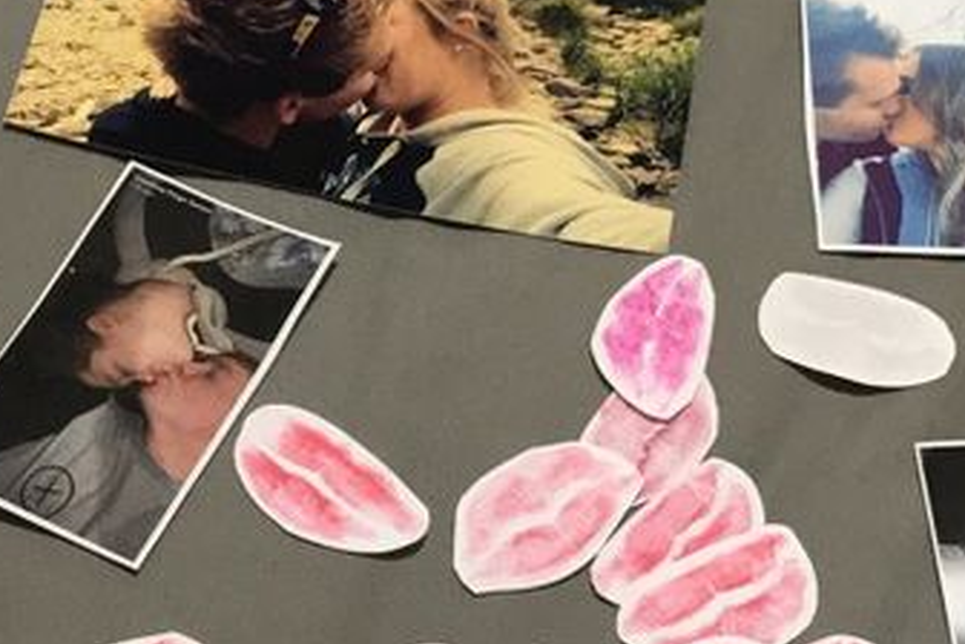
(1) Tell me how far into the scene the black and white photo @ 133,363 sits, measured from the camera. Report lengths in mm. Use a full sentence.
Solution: The photo places the black and white photo @ 133,363 at a depth of 684 mm.
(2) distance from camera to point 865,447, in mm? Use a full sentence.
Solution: From the viewpoint of this photo, point 865,447 is 673 mm away.
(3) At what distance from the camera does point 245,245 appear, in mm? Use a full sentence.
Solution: From the viewpoint of this photo, point 245,245 is 701 mm away.
